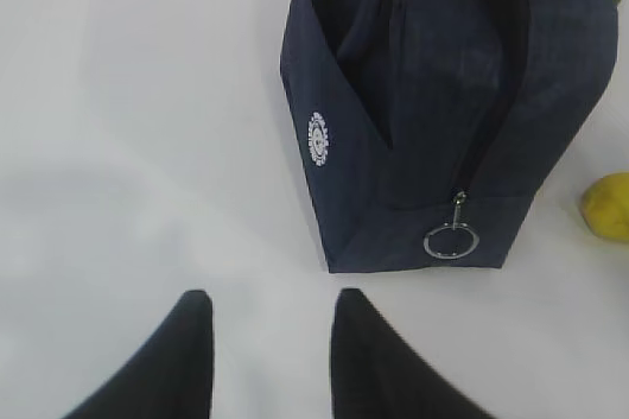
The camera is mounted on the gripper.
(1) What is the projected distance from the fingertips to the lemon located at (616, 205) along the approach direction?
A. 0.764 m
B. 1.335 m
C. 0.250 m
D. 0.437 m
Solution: C. 0.250 m
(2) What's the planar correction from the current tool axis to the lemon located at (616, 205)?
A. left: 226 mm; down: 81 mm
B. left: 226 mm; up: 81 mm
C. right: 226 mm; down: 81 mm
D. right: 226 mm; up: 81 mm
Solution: C. right: 226 mm; down: 81 mm
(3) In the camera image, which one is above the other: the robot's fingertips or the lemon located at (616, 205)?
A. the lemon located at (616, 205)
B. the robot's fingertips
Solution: A. the lemon located at (616, 205)
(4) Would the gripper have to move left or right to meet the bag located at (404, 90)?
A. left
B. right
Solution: B. right
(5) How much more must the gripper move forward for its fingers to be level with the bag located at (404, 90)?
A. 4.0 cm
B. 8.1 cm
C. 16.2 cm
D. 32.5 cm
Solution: C. 16.2 cm
